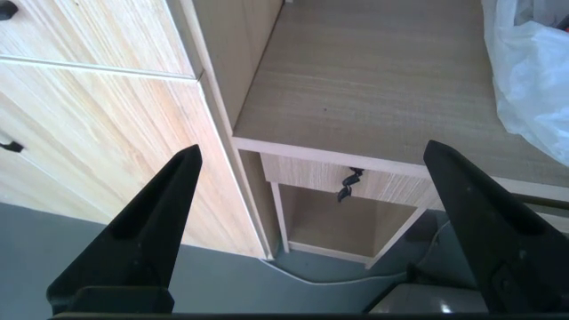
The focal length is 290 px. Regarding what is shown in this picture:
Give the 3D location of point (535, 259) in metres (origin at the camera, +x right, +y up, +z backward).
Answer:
(0.063, -0.024, -0.073)

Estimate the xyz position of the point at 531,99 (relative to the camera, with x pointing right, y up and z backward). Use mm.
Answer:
(295, 78, -347)

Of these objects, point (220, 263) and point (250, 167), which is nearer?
point (250, 167)

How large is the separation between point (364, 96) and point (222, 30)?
0.730ft

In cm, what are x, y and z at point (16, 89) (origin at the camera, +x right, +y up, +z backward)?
(-34.8, 9.7, -37.2)

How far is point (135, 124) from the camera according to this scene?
1.290 feet

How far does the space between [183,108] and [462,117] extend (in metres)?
0.375

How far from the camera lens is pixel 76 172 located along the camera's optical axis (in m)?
0.594

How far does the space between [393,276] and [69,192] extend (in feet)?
3.266

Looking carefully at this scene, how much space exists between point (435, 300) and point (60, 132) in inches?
41.63

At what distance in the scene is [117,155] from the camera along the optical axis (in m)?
0.485

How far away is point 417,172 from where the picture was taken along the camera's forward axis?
37.9cm

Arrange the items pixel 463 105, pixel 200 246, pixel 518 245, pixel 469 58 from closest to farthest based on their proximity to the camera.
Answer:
pixel 518 245 → pixel 463 105 → pixel 469 58 → pixel 200 246

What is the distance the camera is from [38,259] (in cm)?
103.1

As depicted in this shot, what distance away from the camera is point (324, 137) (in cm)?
39.5

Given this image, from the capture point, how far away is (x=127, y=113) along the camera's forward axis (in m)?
0.374

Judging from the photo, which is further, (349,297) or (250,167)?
(349,297)

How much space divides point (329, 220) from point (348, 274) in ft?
0.677

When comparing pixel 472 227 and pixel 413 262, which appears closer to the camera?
pixel 472 227

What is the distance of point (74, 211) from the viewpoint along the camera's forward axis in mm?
911

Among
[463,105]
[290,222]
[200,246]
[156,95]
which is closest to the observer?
[156,95]

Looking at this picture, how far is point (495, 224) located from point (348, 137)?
0.314 meters

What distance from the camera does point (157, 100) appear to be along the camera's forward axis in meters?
0.339
